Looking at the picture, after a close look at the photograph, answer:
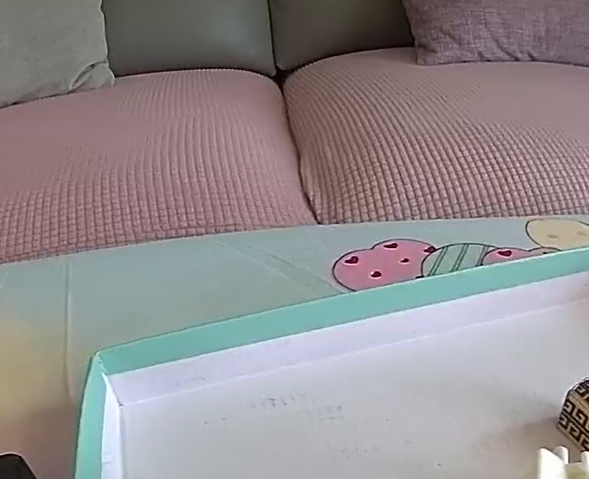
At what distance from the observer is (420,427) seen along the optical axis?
0.681 ft

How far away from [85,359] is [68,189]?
241mm

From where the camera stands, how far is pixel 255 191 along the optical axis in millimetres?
453

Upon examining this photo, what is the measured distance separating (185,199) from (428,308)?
24.6 cm

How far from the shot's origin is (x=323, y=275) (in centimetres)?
30.4

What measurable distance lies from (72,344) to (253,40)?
72.6cm

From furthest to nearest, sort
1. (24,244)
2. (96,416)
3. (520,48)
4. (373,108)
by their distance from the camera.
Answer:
(520,48) > (373,108) > (24,244) > (96,416)

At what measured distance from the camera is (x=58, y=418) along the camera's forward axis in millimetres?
224

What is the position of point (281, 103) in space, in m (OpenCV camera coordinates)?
(-0.013, -0.188, 0.764)

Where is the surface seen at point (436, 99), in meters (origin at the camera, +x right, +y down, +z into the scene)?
(0.150, -0.151, 0.574)

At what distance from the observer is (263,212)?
17.09 inches

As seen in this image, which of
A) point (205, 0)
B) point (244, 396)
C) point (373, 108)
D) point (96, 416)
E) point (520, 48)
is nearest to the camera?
point (96, 416)

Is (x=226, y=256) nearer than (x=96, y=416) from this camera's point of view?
No

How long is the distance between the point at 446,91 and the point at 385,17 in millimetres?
296

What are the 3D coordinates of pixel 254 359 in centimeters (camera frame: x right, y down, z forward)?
(-1.6, 5.1, 23.4)

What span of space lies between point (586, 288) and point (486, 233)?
0.081 m

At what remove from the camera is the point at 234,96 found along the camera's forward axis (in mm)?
694

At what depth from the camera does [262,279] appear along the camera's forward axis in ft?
0.998

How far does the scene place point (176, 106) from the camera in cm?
64.2

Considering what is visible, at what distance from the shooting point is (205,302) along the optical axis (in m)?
0.289

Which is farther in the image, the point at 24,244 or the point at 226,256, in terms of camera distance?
the point at 24,244

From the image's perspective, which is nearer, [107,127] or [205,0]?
[107,127]

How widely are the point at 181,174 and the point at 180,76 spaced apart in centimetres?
37.5
